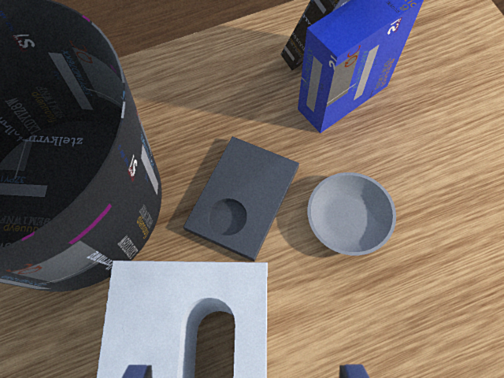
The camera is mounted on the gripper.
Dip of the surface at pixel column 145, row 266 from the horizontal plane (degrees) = 0
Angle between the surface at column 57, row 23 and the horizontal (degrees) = 86
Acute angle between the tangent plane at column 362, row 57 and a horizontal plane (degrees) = 90
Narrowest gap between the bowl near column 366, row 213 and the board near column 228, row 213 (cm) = 2.4
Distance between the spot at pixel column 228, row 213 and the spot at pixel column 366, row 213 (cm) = 12.8
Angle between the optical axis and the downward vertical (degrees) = 22
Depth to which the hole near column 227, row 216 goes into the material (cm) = 0.8
